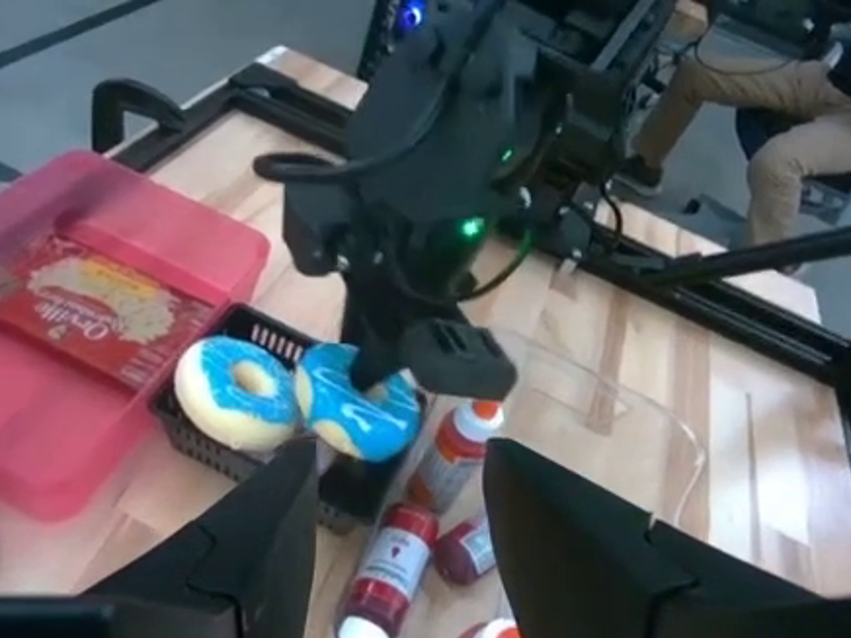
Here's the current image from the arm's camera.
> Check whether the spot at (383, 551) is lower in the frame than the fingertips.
yes
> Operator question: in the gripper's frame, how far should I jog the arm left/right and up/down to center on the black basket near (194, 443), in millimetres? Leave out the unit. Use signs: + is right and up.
(-112, -135)
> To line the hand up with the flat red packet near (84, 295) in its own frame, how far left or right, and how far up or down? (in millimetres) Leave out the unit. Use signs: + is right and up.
(-214, -64)
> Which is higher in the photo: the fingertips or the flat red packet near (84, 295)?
the flat red packet near (84, 295)
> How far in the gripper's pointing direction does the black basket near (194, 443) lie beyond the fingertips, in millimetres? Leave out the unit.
265
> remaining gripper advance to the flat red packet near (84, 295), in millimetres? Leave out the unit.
369
